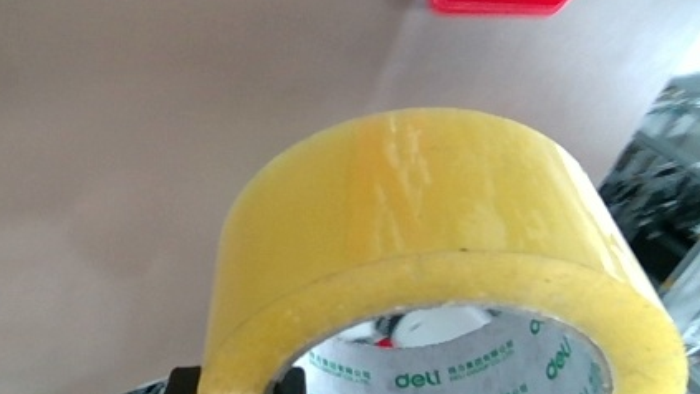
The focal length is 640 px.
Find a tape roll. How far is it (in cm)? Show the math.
Location: (396, 216)
Opposite edges: (213, 293), (668, 315)
Apparent size = sqrt((668 - 213)^2 + (315 - 293)^2) = 456 px
True size: about 9.5 cm
Distance = focal length * true size / apparent size = 640 * 9.5 / 456 = 13.3 cm
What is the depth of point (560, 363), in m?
0.170
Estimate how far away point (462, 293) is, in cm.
12.2
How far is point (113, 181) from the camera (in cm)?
64.4
